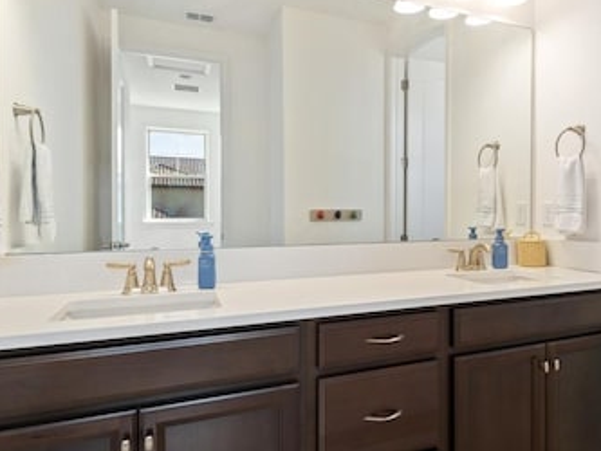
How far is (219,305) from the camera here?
147 centimetres

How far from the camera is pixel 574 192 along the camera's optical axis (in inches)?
75.6

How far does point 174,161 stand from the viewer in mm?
1872

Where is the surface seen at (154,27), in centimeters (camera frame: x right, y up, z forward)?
(-49, 68, 187)

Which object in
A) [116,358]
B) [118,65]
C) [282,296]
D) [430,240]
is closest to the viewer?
[116,358]

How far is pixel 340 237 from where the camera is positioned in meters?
2.04

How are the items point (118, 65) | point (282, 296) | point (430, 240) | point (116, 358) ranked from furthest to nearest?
point (430, 240)
point (118, 65)
point (282, 296)
point (116, 358)

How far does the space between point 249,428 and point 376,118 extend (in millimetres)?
1324

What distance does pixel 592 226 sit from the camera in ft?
6.32

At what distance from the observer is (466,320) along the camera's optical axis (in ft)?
4.93

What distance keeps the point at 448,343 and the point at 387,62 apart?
123 centimetres

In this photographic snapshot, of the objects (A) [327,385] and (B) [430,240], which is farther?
(B) [430,240]

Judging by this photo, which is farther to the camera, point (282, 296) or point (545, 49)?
point (545, 49)

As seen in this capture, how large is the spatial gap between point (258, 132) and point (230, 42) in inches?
13.3

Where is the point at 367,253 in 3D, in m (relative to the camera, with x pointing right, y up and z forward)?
(0.29, -0.12, 2.06)

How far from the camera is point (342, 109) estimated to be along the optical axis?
2044 millimetres

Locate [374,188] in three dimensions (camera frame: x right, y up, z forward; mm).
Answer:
(323, 155, 2091)

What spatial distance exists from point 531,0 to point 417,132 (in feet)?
2.98

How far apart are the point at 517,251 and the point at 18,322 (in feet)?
6.24

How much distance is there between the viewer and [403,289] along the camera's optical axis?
5.32ft

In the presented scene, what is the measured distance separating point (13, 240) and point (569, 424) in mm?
1922

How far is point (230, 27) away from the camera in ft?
6.28
